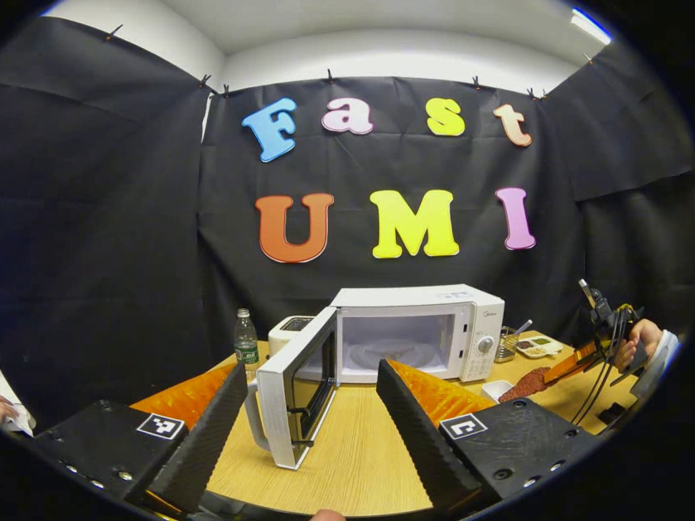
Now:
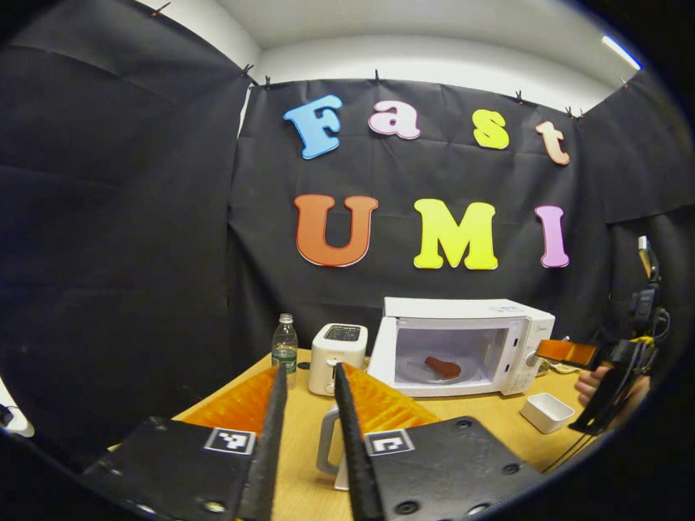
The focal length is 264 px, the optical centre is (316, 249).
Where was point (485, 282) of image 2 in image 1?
[446, 268]
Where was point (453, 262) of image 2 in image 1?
[412, 251]
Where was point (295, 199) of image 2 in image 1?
[256, 201]
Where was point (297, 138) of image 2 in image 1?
[255, 143]
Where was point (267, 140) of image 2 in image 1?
[228, 147]
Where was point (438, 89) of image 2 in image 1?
[391, 82]
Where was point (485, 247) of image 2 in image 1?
[444, 233]
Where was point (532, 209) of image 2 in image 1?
[492, 193]
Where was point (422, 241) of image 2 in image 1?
[380, 232]
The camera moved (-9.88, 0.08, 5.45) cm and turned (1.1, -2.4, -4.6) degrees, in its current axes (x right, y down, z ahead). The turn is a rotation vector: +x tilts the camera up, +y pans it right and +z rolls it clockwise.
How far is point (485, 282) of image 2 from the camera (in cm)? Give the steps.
Same point in image 1: (446, 268)
Lens distortion: too large to triangulate
Depth by eye ≈ 81.4 cm
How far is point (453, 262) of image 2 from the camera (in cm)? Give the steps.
Same point in image 1: (412, 251)
Lens distortion: too large to triangulate
Depth by eye ≈ 85.7 cm
